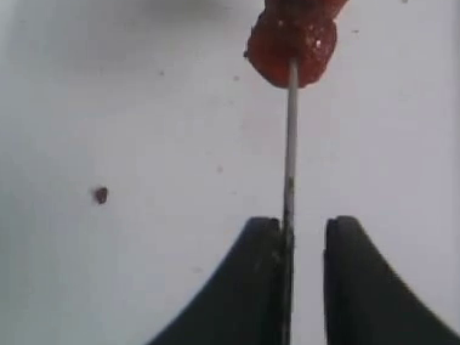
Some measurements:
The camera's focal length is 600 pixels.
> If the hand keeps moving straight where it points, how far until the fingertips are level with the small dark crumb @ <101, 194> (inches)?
2 inches.
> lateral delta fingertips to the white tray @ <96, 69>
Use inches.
3 inches to the left.
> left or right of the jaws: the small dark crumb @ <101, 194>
Left.
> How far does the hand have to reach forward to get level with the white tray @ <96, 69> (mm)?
88 millimetres.
